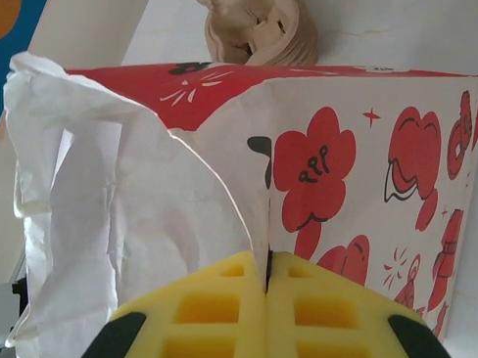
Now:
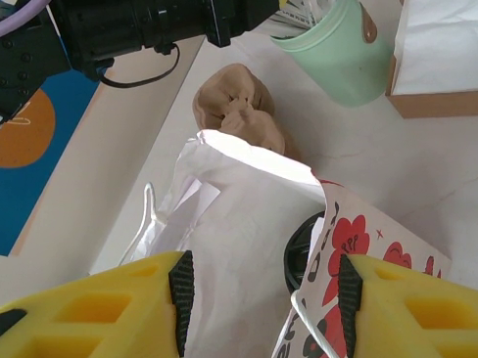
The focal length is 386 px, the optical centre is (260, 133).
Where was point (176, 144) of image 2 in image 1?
[167, 18]
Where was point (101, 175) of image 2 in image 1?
[84, 54]
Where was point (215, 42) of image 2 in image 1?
out of view
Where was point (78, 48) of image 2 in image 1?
moved
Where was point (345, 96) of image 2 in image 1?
out of view
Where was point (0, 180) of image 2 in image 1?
out of view
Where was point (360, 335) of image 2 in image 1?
on the gripper
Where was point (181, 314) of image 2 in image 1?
on the gripper
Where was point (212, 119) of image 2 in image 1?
out of view
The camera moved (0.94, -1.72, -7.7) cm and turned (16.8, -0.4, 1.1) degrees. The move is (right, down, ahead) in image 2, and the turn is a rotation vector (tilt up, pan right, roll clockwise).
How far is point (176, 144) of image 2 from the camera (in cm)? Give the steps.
In image 1: (167, 18)
Lens distortion: small
With the camera's turn undone = (167, 18) rotated by (-16.8, 0.4, -1.1) degrees = (173, 136)
Disparity in y = 136 - 144 = -8 px, too small to triangulate
Estimated depth ≈ 75.7 cm
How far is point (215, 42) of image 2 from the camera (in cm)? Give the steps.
In image 1: out of view, so can't triangulate
Estimated depth ≈ 32.4 cm
